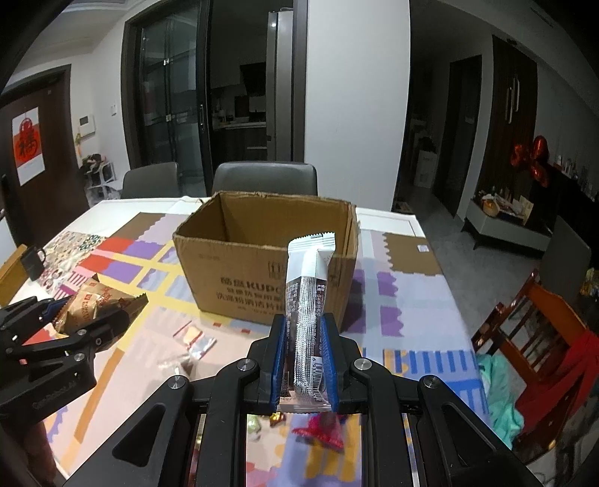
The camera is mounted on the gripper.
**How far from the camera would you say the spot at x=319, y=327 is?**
About 0.106 m.

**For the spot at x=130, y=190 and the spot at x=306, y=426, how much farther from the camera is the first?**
Around 0.621 m, I think.

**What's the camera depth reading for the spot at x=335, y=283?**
Roughly 0.254 m.

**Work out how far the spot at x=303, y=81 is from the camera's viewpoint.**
1.026 m, roughly.

